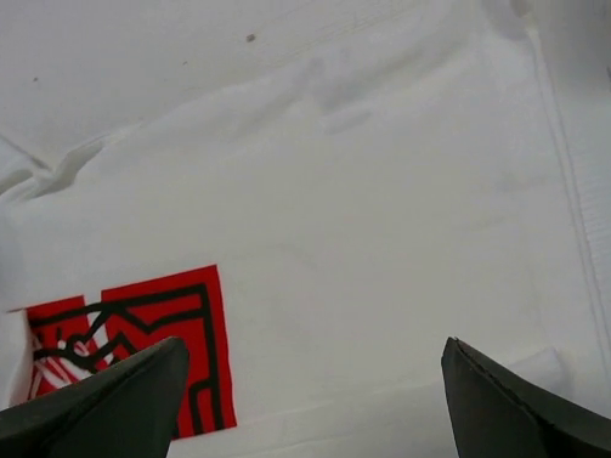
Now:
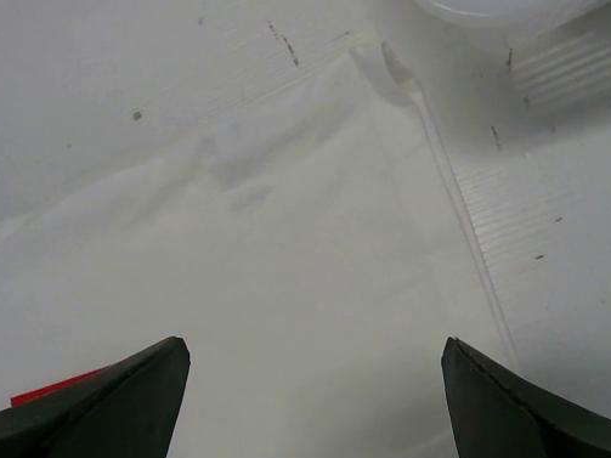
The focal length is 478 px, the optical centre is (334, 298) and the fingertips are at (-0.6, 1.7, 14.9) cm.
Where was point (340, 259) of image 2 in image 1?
[432, 187]
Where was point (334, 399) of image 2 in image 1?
[407, 322]
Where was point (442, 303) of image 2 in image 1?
[530, 240]
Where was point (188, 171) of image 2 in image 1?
[294, 91]
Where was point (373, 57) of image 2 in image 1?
out of view
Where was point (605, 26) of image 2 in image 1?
out of view
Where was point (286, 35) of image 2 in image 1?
out of view
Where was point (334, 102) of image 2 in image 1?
[446, 32]
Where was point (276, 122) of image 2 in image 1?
[386, 49]
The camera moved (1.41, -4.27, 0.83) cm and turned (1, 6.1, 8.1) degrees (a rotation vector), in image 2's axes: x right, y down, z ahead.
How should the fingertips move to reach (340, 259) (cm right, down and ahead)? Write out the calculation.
In image 1: (432, 187)
Lens distortion: small
With the camera's turn undone = (432, 187) rotated by (-1, -6.1, -8.1) degrees = (364, 188)
Shift in y = 188 - 259 = -71 px
Pixels from centre = 188 - 298 = -110 px
Depth = (focal length * move down - pixels from centre * move ahead) / shift = (478 * (-4.27) - (-110) * 0.83) / (-71) = (-2041.06 - (-91.3)) / (-71) = -1949.76 / (-71) = 27.5 cm
Right of the camera = (x - centre x) * depth / focal length = (340 - 334) * 27.5 / 478 = 0.3 cm
Down from the camera = (y - centre y) * depth / focal length = (259 - 298) * 27.5 / 478 = -2.2 cm
Offset = (right, down, depth) - fingertips = (0.3, -2.2, 27.5) - (-0.6, 1.7, 14.9) = (0.9, -3.9, 12.6) cm
Between the fingers? no
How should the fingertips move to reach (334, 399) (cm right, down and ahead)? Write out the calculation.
In image 1: (407, 322)
Lens distortion: small
With the camera's turn undone = (407, 322) rotated by (-1, -6.1, -8.1) degrees = (359, 323)
Shift in y = 323 - 399 = -76 px
Pixels from centre = 323 - 298 = 25 px
Depth = (focal length * move down - pixels from centre * move ahead) / shift = (478 * (-4.27) - 25 * 0.83) / (-76) = (-2041.06 - 20.75) / (-76) = -2061.81 / (-76) = 27.1 cm
Right of the camera = (x - centre x) * depth / focal length = (334 - 334) * 27.1 / 478 = 0.0 cm
Down from the camera = (y - centre y) * depth / focal length = (399 - 298) * 27.1 / 478 = 5.7 cm
Offset = (right, down, depth) - fingertips = (0.0, 5.7, 27.1) - (-0.6, 1.7, 14.9) = (0.6, 4.0, 12.2) cm
Between the fingers? no
